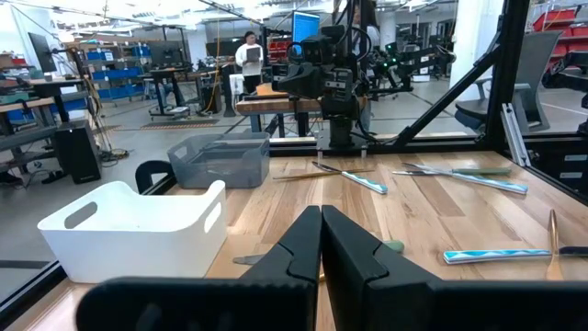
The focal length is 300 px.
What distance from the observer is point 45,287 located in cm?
34.4

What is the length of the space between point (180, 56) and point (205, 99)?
723 mm

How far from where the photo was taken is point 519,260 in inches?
13.29

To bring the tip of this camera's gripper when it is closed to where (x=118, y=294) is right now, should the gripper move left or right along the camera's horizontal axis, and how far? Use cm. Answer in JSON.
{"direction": "left", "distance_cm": 3.0}

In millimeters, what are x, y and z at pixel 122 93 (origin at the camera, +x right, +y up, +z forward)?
(-2871, 1250, 4885)

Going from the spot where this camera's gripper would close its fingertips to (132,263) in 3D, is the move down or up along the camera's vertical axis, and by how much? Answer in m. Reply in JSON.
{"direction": "down", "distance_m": 0.088}

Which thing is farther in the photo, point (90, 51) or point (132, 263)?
point (90, 51)

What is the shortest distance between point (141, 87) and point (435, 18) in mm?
4622

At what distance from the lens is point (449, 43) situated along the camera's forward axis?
12.308 ft

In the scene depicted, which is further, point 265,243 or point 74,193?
point 74,193

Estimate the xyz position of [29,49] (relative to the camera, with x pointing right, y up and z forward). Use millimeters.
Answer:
(-3470, 1559, 3842)

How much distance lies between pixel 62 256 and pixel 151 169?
31.2 centimetres

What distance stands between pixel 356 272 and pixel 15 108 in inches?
160.52

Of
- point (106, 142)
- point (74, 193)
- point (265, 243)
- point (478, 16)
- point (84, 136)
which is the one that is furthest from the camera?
point (106, 142)

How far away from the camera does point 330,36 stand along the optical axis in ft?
1.939

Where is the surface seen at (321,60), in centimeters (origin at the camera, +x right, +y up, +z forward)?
(4.8, 20.8, 56.9)

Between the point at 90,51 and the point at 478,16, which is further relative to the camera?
the point at 90,51

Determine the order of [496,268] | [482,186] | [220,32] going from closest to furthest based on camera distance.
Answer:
[496,268], [482,186], [220,32]

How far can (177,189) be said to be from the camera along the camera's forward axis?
60.2cm

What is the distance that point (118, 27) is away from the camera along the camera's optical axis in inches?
174.33

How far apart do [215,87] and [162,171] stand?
4.258m

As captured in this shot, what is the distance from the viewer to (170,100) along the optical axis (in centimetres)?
495.0

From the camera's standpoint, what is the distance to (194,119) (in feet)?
15.699

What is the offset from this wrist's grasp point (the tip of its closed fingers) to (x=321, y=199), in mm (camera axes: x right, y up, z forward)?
(33, -35, 410)

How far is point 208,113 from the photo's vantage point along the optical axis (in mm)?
4881

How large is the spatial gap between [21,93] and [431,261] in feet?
13.797

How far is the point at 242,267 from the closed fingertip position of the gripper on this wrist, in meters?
0.286
